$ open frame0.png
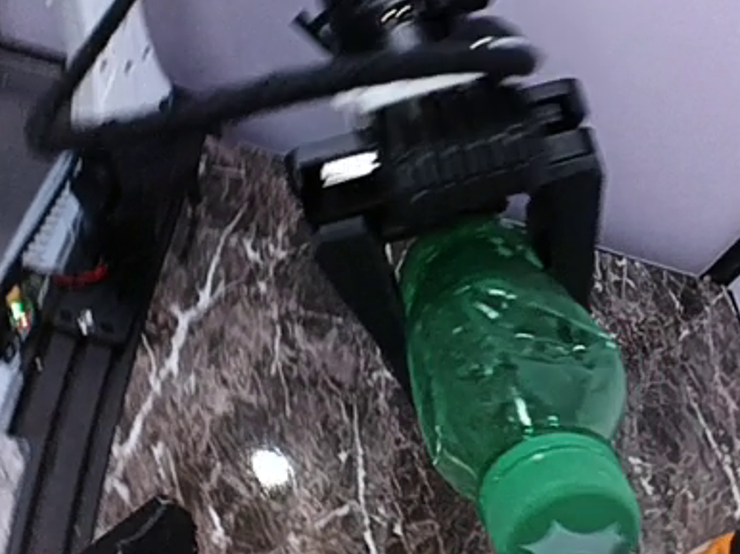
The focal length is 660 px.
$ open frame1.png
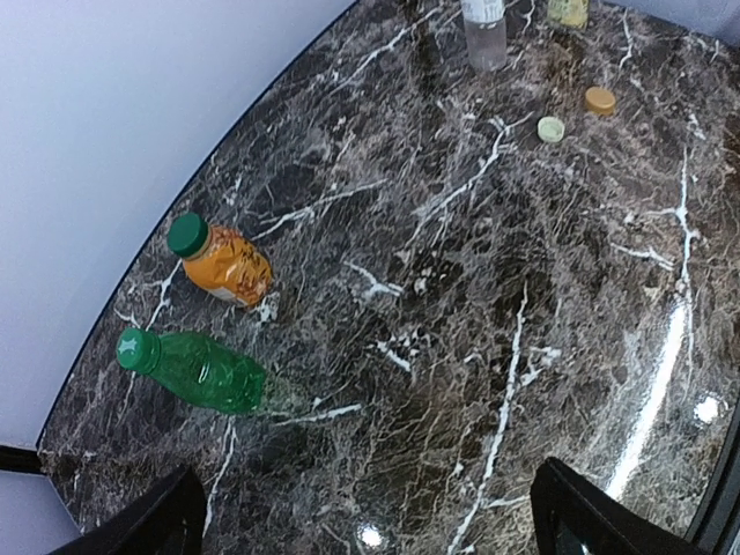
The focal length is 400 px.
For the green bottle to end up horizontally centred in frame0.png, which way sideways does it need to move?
Left
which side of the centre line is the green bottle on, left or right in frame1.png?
Left
